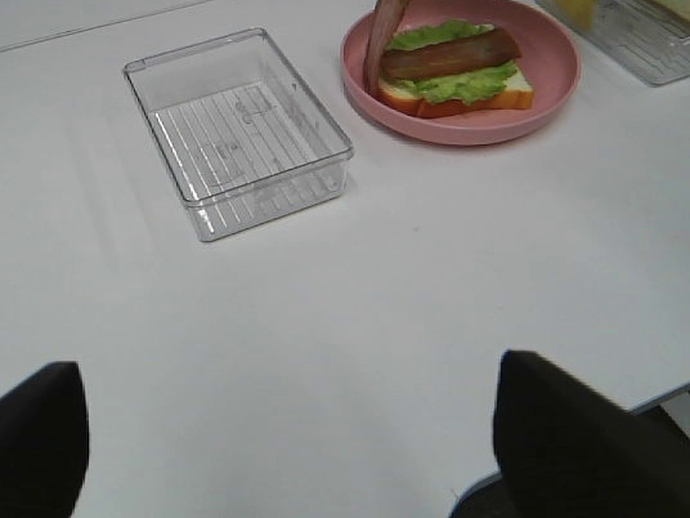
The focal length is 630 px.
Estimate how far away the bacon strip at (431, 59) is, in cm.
56.9
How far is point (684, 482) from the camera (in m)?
0.07
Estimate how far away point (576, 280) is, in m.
0.44
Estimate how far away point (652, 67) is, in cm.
57.0
